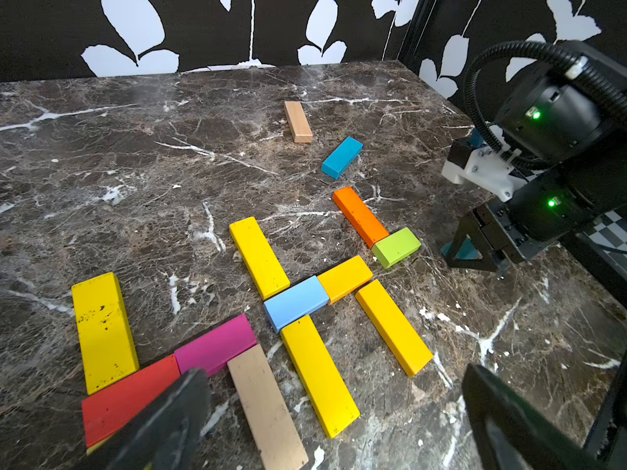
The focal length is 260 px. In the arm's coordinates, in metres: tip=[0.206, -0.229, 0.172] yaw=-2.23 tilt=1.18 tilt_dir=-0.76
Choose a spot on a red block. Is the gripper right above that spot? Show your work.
Red block: at (125, 397)
Where the gripper would land: (288, 423)
Gap right in the image ≈ -0.120 m
Gap up in the image ≈ 0.012 m
Image right, in the arm's axes = (cos(yaw), sin(yaw)) = (cos(-2.23), sin(-2.23)) = (-0.612, -0.790)
Image up, in the arm's axes = (-sin(yaw), cos(yaw)) = (0.790, -0.612)
Move = gap right · image right + gap up · image up = -0.120 · (-0.612, -0.790) + 0.012 · (0.790, -0.612) = (0.083, 0.087) m
Target = tip + move = (0.206, -0.229) + (0.083, 0.087) = (0.289, -0.142) m
Distance to move = √(0.083² + 0.087²) = 0.120 m
Lined up (within 0.02 m)? 0.120 ≥ 0.02, so no
